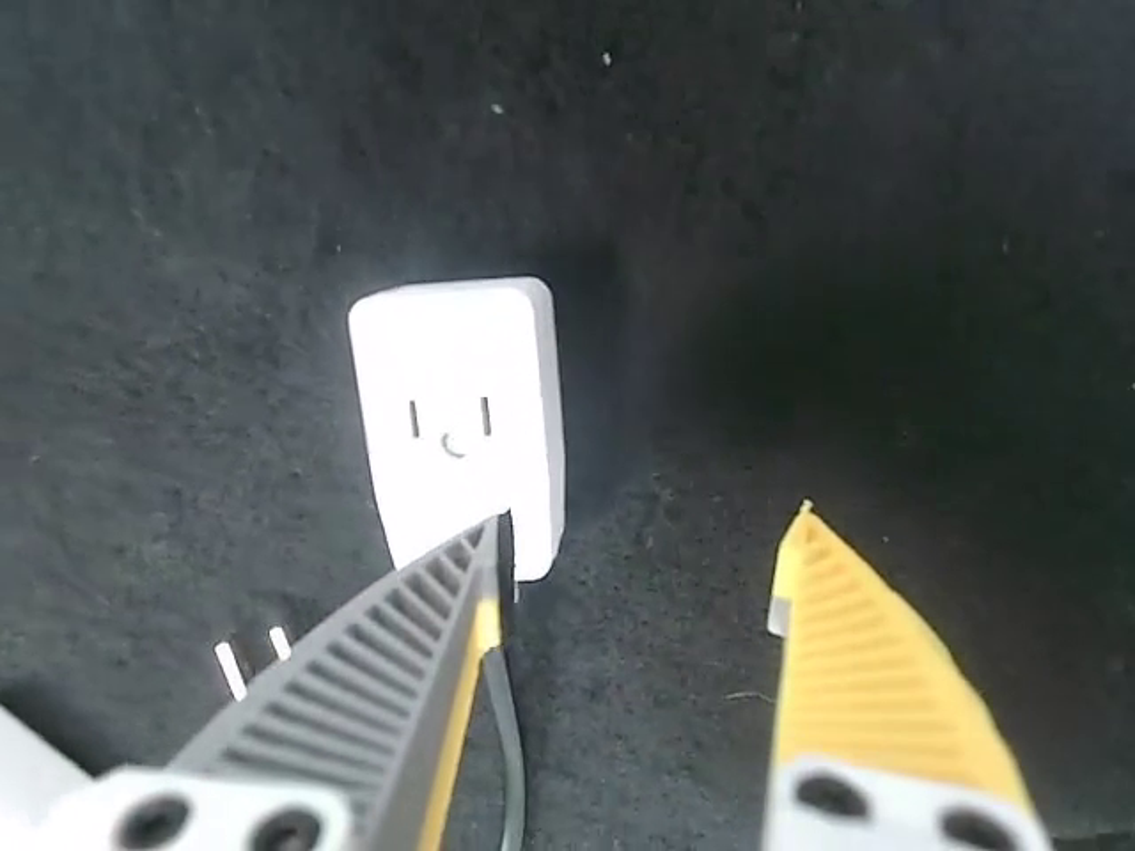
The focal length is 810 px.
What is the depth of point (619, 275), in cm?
14.2
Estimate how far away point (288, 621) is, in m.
0.171
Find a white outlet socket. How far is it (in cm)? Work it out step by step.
Position in the image: (454, 359)
Endpoints: (368, 441), (560, 425)
Span in pixels = sqrt((560 - 368)^2 + (441 - 425)^2) = 193 px
Real span: about 3.3 cm
Depth = focal length * real span / span in pixels = 810 * 3.3 / 193 = 13.8 cm
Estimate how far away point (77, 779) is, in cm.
18.3
